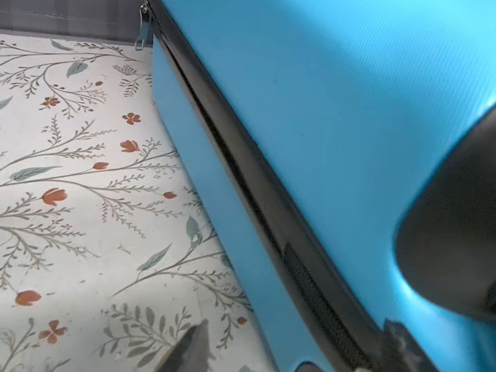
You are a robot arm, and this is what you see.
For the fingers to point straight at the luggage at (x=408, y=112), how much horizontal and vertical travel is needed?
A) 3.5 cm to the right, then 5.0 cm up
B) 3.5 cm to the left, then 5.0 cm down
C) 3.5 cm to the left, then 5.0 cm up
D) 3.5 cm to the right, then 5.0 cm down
A
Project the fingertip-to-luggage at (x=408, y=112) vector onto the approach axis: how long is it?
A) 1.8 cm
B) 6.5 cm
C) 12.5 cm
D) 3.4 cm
D
